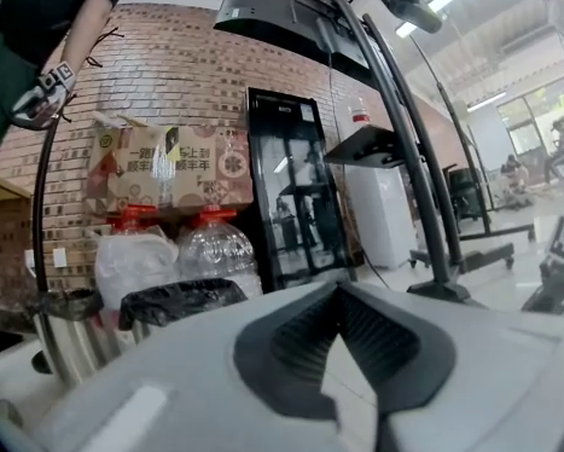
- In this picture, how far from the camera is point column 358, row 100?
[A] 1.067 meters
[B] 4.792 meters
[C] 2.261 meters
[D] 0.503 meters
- [A]
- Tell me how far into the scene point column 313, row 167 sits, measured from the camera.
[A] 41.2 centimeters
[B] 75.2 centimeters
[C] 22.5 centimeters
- [B]
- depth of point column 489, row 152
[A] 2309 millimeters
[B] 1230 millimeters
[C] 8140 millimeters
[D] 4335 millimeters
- [A]
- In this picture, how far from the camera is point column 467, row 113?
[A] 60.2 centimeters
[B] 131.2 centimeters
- [A]
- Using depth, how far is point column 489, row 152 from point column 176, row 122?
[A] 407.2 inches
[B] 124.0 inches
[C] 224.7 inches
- [C]
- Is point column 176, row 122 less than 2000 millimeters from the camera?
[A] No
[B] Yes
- [B]
